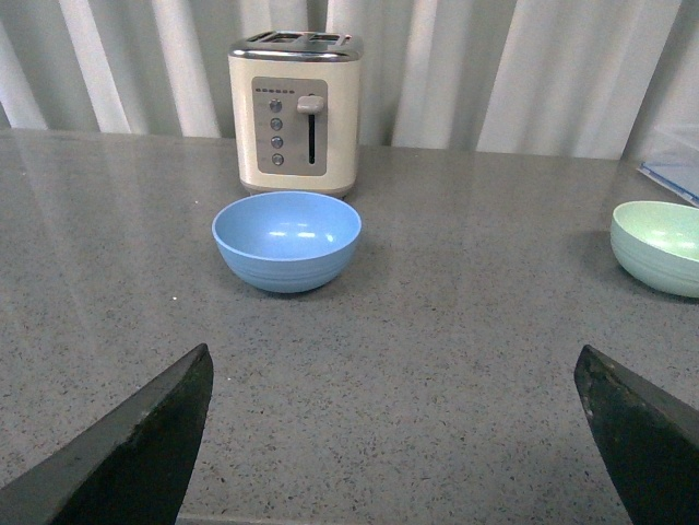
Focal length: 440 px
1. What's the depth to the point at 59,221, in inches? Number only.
19.7
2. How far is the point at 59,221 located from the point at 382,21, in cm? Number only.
55.3
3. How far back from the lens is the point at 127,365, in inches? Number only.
12.3
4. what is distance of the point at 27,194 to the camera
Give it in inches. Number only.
22.2
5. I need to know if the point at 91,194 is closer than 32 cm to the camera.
no
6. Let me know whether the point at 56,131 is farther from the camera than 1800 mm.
no
